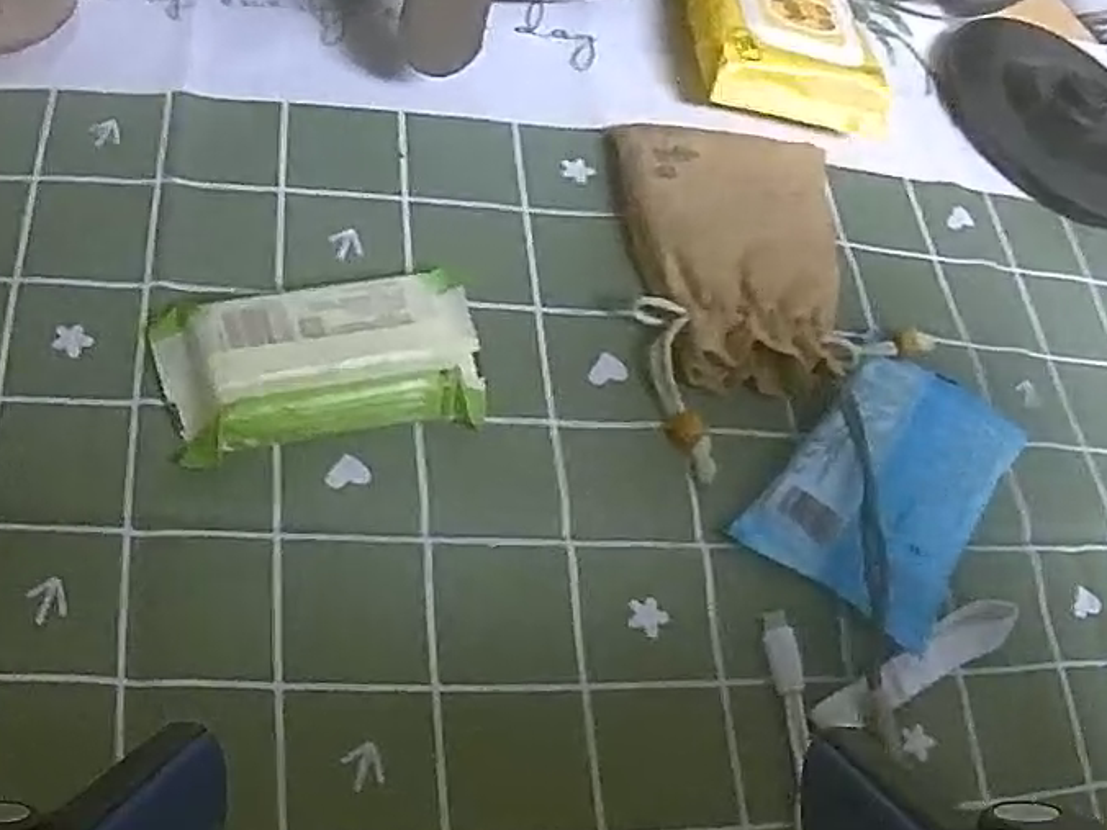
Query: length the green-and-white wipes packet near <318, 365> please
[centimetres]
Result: about 10.8 centimetres
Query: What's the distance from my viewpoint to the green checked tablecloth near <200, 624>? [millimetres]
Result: about 363 millimetres
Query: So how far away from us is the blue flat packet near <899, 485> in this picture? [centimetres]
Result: about 43.3 centimetres
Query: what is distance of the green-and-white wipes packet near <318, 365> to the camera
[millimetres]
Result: about 392 millimetres
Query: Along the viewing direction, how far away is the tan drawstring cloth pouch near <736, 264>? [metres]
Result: about 0.460 metres
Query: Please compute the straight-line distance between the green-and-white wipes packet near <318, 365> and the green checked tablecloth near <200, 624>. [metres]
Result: about 0.092 metres
